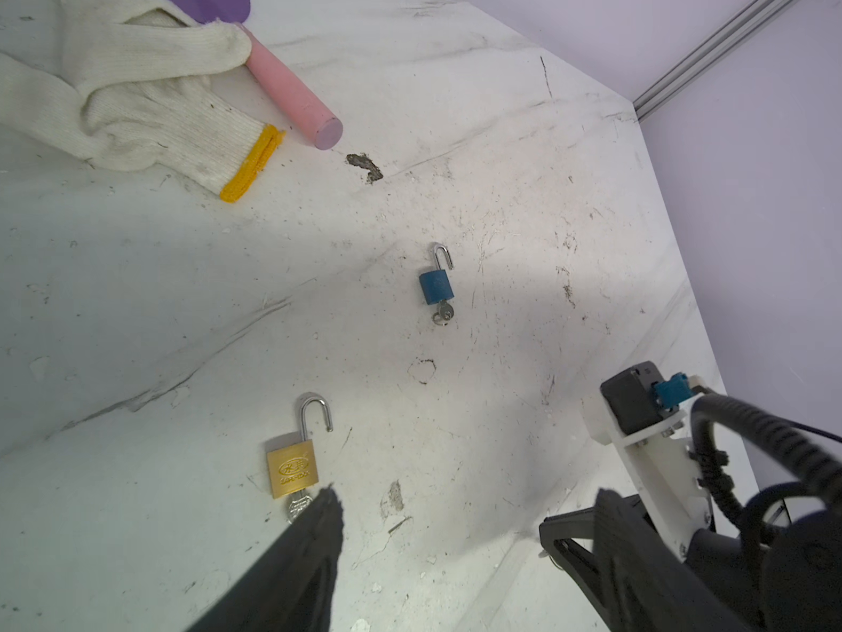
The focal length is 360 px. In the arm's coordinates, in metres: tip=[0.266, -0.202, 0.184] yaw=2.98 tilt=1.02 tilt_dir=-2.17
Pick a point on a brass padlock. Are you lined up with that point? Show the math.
Brass padlock: at (293, 468)
Spot straight below the gripper: (313, 497)
Error right in the image ~ -0.016 m
Error up in the image ~ 0.015 m
Image right, in the arm's axes = (cos(yaw), sin(yaw)) = (cos(2.98), sin(2.98)) = (-0.987, 0.161)
Image up, in the arm's axes = (-sin(yaw), cos(yaw)) = (-0.161, -0.987)
Move = error right * image right + error up * image up = -0.016 * (-0.987, 0.161) + 0.015 * (-0.161, -0.987) = (0.013, -0.017) m
Target = tip + move = (0.266, -0.202) + (0.013, -0.017) = (0.279, -0.219) m
Length of the move = sqrt(0.013**2 + (-0.017)**2) = 0.021 m
Lined up (within 0.02 m)? 0.021 >= 0.02, so no
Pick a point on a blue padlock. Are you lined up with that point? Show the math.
Blue padlock: at (435, 285)
Spot straight below the gripper: (313, 497)
Error right in the image ~ 0.070 m
Error up in the image ~ 0.148 m
Image right, in the arm's axes = (cos(yaw), sin(yaw)) = (cos(2.98), sin(2.98)) = (-0.987, 0.161)
Image up, in the arm's axes = (-sin(yaw), cos(yaw)) = (-0.161, -0.987)
Move = error right * image right + error up * image up = 0.070 * (-0.987, 0.161) + 0.148 * (-0.161, -0.987) = (-0.093, -0.135) m
Target = tip + move = (0.266, -0.202) + (-0.093, -0.135) = (0.173, -0.337) m
Length of the move = sqrt((-0.093)**2 + (-0.135)**2) = 0.164 m
Lined up (within 0.02 m)? 0.164 >= 0.02, so no
